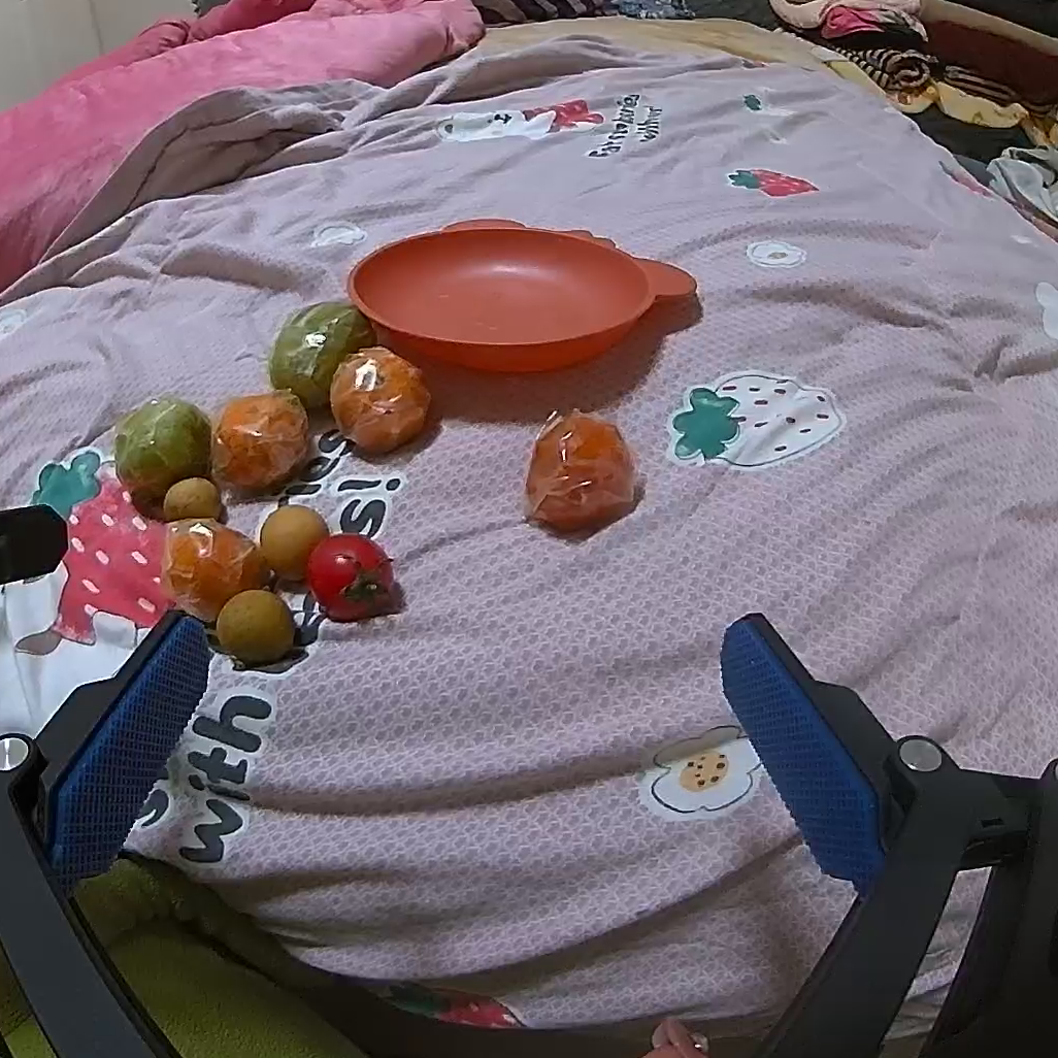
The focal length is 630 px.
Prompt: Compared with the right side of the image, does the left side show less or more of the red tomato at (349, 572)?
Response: more

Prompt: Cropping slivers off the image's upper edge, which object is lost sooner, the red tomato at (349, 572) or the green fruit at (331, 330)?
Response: the green fruit

